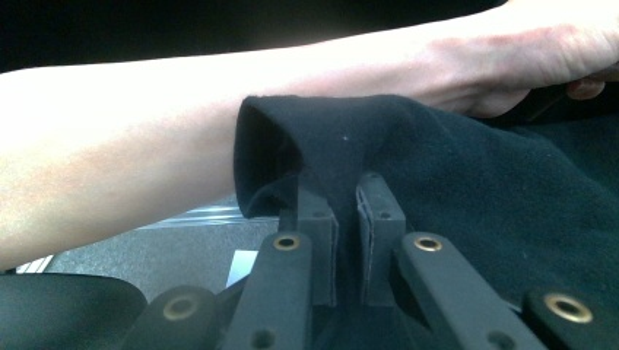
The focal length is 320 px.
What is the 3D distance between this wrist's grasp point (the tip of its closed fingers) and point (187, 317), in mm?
68

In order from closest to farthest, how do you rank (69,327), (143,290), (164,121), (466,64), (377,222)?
1. (377,222)
2. (164,121)
3. (466,64)
4. (69,327)
5. (143,290)

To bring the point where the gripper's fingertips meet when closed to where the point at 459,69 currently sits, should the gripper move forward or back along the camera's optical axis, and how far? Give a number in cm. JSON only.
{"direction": "forward", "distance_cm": 4.8}

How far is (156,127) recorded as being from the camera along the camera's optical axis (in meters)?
0.144

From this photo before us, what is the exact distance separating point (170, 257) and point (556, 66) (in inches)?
46.03

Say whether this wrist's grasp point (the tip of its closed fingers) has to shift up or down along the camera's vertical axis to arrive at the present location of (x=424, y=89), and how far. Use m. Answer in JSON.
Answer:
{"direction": "up", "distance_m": 0.050}

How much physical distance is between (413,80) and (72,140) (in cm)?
16.5

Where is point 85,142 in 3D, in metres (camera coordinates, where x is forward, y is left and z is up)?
(0.143, 0.102, 0.014)

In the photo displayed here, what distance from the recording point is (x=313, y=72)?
0.155m

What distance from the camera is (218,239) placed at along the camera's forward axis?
1.143 meters

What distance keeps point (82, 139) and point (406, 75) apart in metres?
0.157

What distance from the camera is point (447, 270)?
0.208ft

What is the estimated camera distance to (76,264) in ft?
3.583

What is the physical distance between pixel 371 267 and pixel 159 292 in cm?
109.7

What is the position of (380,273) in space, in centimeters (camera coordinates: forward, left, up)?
(8.2, -1.8, -2.6)

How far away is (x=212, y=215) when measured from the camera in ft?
4.043

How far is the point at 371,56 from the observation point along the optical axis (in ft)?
0.520

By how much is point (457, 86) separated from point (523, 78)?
0.033 m

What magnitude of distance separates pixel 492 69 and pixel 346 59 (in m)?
0.075

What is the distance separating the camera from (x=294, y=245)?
73mm

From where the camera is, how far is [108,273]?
1059 millimetres

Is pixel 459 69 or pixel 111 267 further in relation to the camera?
pixel 111 267

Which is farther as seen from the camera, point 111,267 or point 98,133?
point 111,267

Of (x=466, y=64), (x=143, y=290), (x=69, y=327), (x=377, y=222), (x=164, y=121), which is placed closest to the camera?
(x=377, y=222)

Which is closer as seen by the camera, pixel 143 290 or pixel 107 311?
pixel 107 311

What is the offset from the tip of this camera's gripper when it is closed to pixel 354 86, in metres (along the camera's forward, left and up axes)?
(0.045, -0.014, 0.050)

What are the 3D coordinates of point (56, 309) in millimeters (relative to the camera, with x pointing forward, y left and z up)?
(195, 157, -84)
